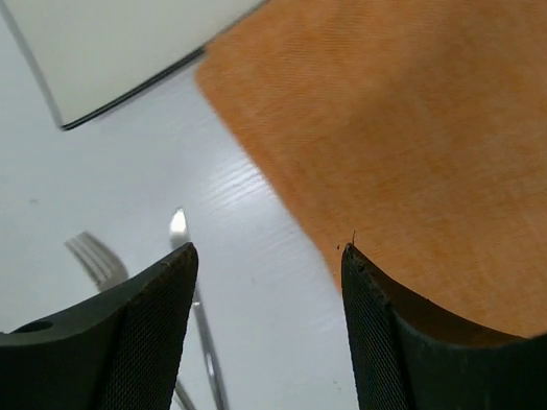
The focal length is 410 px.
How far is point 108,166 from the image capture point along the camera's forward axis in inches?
12.32

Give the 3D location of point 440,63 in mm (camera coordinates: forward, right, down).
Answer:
(220, 91, -77)

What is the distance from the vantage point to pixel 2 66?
1.021ft

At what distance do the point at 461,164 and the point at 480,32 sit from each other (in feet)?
0.231

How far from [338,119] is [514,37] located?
100 millimetres

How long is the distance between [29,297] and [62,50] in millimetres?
220

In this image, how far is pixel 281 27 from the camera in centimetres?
22.4

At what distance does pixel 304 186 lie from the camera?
25.4 centimetres

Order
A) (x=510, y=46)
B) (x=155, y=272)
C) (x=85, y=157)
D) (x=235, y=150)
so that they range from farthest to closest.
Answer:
(x=85, y=157) > (x=235, y=150) > (x=510, y=46) > (x=155, y=272)

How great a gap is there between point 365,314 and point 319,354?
227mm

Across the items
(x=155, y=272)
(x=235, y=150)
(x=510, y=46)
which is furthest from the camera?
(x=235, y=150)

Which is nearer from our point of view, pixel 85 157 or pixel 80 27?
pixel 80 27

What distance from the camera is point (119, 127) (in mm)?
301

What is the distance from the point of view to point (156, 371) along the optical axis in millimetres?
104

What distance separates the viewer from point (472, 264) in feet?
0.810

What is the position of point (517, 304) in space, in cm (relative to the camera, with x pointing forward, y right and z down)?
(24.7, 15.0, 6.1)

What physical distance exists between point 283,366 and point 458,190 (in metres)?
0.190

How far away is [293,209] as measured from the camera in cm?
25.9

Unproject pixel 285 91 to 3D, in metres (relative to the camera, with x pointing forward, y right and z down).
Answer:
(0.233, 0.007, -0.065)

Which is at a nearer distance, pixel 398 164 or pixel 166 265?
pixel 166 265

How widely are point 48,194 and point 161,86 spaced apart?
0.451 ft

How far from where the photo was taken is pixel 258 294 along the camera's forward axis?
310mm

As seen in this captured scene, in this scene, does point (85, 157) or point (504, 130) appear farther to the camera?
point (85, 157)
